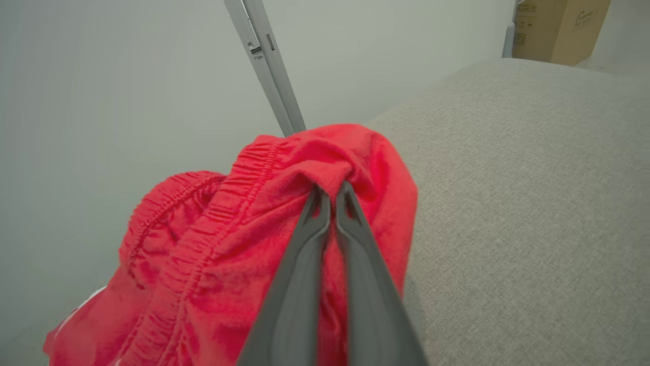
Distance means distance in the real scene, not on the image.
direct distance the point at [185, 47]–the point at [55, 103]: 216 mm.
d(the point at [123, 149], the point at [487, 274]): 555 mm.
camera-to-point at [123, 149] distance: 433 mm.
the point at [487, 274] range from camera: 168 mm.
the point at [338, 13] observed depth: 598 mm.
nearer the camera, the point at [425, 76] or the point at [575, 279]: The point at [575, 279].
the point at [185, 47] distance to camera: 437 mm.
